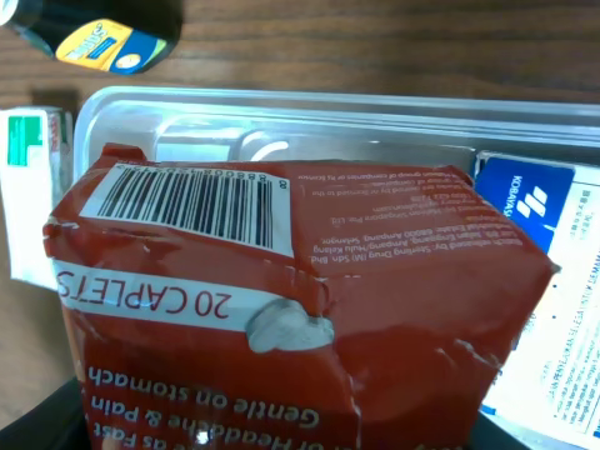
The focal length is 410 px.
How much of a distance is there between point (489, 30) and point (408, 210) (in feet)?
0.47

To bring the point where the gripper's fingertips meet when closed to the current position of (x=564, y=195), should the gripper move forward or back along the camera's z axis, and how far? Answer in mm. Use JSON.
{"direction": "forward", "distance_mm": 51}

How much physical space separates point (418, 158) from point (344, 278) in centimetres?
14.6

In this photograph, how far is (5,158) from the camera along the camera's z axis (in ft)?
0.82

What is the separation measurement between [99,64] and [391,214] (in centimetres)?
19.4

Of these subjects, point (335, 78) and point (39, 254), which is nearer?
point (335, 78)

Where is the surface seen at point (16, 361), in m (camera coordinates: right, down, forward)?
(-0.251, 0.122, 0.335)

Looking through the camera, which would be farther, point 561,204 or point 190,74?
point 190,74

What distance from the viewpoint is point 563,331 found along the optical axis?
0.15 m

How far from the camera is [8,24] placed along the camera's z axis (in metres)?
0.15

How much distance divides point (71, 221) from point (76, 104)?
0.25 metres

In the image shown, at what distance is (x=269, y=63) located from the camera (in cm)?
20.8

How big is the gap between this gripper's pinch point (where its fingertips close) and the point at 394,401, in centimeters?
4.6

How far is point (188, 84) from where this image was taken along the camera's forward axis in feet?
0.74

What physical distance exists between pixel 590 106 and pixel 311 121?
112 mm

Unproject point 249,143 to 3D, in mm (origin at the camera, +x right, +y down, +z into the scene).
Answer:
(-27, -44, 214)

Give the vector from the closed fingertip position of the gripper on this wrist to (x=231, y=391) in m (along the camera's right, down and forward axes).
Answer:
(0.001, -0.012, -0.041)

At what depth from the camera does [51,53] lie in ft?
0.58

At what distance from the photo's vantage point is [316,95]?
0.20 metres

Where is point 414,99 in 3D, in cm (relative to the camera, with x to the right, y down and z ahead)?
(5.1, -5.6, 18.7)

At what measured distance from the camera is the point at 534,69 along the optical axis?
0.17 meters

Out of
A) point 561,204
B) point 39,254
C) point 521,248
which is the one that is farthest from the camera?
point 39,254

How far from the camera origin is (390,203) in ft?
0.23

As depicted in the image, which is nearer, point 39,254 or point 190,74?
point 190,74

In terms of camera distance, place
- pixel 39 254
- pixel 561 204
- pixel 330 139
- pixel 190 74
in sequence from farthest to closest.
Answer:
pixel 39 254 → pixel 190 74 → pixel 330 139 → pixel 561 204

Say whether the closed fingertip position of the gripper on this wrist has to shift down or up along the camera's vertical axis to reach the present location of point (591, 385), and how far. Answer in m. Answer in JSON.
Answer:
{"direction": "down", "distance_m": 0.023}

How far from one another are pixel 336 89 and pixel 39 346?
31.4 centimetres
